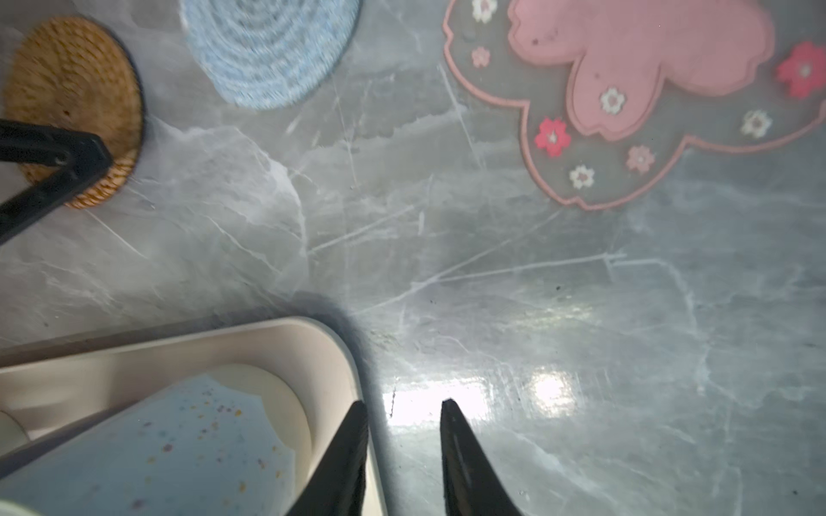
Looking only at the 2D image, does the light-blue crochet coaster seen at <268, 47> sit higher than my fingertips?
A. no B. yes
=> B. yes
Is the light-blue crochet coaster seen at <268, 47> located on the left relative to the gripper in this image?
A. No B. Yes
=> B. Yes
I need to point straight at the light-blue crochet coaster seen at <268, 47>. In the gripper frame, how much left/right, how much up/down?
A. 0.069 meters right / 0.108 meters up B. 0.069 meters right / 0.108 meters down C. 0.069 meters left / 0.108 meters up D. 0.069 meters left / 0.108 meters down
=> C. 0.069 meters left / 0.108 meters up
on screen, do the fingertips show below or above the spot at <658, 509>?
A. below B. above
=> B. above
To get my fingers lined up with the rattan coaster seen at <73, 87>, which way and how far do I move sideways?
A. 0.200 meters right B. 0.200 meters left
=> B. 0.200 meters left
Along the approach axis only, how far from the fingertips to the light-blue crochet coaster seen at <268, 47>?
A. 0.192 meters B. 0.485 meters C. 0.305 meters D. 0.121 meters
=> D. 0.121 meters
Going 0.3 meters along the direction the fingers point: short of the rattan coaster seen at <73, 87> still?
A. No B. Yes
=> A. No
